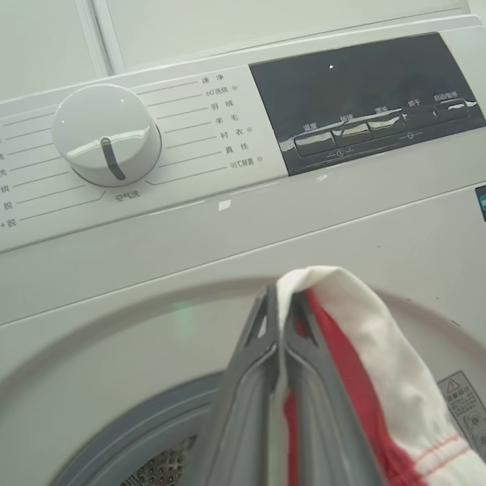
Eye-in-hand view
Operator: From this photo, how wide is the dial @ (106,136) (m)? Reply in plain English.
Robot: The dial @ (106,136) measures 0.048 m across.
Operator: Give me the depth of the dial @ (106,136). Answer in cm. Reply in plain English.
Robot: In this image, the depth of the dial @ (106,136) is roughly 16.9 cm.
